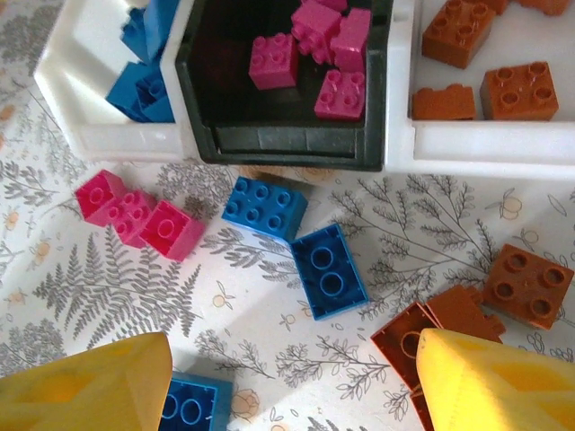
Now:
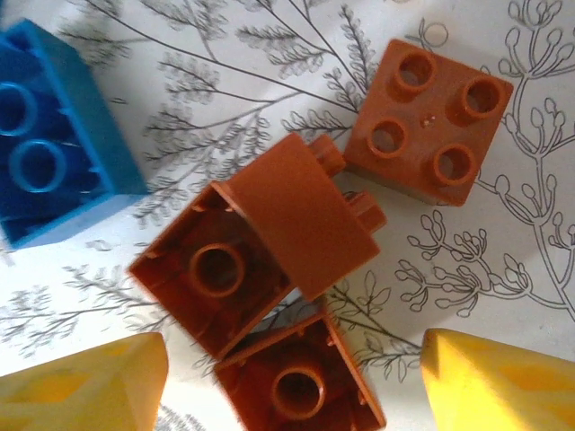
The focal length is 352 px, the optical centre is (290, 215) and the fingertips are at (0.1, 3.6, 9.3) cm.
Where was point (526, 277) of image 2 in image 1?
out of view
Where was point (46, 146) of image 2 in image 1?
[337, 276]
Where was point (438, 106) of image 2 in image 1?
[532, 278]
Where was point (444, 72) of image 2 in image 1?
[533, 263]
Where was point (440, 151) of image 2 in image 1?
[533, 300]
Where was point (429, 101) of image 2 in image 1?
[527, 275]
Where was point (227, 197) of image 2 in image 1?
[424, 309]
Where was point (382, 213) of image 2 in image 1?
[503, 326]
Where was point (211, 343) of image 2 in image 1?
[409, 383]
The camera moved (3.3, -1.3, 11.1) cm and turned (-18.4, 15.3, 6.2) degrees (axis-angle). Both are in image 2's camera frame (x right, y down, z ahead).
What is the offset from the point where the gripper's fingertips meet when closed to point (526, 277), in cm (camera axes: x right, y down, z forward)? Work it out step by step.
Same point in image 1: out of view, so can't triangulate
Depth by eye ≈ 10.2 cm
Right of the camera ≈ 7.0 cm
Down from the camera ≈ 1.8 cm
Offset = (right, down, depth) − fingertips = (7.0, 1.8, 10.2) − (0.1, 3.6, 9.3) = (6.9, -1.8, 0.9) cm
Between the fingers? no
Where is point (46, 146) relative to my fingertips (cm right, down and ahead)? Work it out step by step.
Same point in image 1: (337, 276)
Lens distortion: small
With the camera's turn undone = (337, 276) rotated by (18.4, -15.3, -6.2) degrees = (242, 161)
Shift in x = 242 − 46 = 196 px
Pixels from centre = 242 − 290 = -48 px
Depth = (focal length × move right − pixels from centre × move ahead) / shift = (352 × 3.3 − (-48) × 11.1) / 196 = (1161.6 − (-532.8)) / 196 = 1694.4 / 196 = 8.6 cm
Right of the camera = (x − centre x) × depth / focal length = (46 − 290) × 8.6 / 352 = -6.0 cm
Down from the camera = (y − centre y) × depth / focal length = (146 − 215) × 8.6 / 352 = -1.7 cm
Offset = (right, down, depth) − fingertips = (-6.0, -1.7, 8.6) − (0.1, 3.6, 9.3) = (-6.1, -5.3, -0.7) cm
Between the fingers? no
